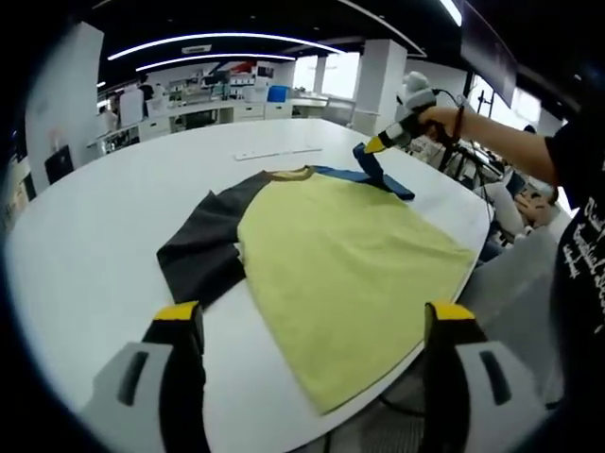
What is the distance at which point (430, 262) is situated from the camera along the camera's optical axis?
28.3 centimetres

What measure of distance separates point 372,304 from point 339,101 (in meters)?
3.012

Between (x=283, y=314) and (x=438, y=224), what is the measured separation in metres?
0.378

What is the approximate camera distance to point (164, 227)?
278mm

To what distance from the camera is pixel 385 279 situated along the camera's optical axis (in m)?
0.252

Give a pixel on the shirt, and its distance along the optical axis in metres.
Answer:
(340, 254), 0.281 metres

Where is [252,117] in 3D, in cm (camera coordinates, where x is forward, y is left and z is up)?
(216.0, 72.7, 130.9)

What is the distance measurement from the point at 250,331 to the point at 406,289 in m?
0.205

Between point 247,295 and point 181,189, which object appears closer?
point 247,295

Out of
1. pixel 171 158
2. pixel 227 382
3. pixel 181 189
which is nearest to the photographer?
pixel 227 382

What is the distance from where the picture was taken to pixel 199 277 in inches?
8.01

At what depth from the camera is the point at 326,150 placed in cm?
67.3

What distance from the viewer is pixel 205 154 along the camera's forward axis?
1.818 feet

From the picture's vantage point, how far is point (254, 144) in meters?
0.649

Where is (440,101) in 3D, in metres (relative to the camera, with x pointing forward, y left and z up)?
(3.369, -3.078, 2.905)

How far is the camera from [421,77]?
0.258m

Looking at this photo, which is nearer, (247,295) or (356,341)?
(356,341)

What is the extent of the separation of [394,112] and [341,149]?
449.3 centimetres

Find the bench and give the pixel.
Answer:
(95, 237)
